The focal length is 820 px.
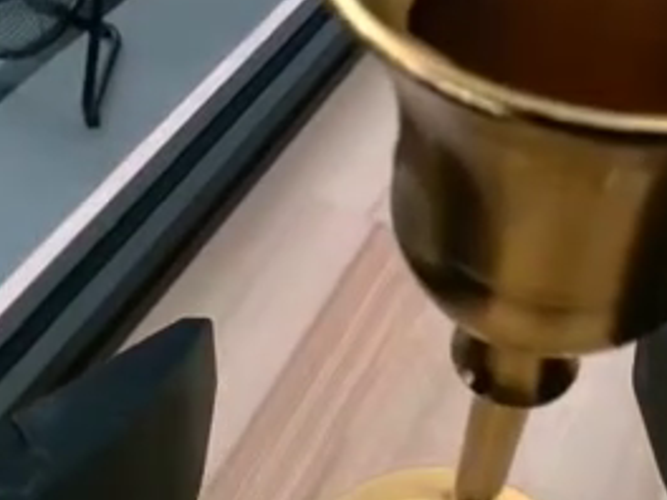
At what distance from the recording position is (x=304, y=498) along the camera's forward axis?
0.612 ft

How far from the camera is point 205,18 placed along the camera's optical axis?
1.650m

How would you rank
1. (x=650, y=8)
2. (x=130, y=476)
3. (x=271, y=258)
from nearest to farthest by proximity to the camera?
(x=650, y=8), (x=130, y=476), (x=271, y=258)

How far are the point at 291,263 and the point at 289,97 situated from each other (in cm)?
5.6

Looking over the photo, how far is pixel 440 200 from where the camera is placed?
48mm

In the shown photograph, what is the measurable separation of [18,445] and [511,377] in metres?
0.043

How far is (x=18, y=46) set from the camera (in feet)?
4.993

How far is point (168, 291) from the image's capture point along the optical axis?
0.221 m

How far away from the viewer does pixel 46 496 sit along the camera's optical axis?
64 millimetres

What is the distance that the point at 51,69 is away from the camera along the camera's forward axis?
157.2cm

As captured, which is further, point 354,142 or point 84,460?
point 354,142

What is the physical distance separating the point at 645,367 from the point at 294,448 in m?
0.108

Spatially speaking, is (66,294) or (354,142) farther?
(354,142)

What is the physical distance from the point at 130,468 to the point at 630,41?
5.8cm

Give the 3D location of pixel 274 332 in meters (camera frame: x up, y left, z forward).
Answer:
(-0.021, 0.015, 0.213)

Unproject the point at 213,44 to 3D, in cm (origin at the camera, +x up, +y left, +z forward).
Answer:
(40.6, 23.6, 160.5)

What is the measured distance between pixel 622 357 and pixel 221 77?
143 millimetres

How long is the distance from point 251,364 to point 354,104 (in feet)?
0.319

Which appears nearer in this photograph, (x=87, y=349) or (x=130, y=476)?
(x=130, y=476)

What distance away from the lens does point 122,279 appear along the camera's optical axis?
20.8 cm

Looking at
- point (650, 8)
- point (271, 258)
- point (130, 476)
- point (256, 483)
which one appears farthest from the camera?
point (271, 258)

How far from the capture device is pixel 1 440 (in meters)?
0.074

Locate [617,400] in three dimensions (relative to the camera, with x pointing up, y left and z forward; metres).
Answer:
(-0.036, -0.069, 0.197)
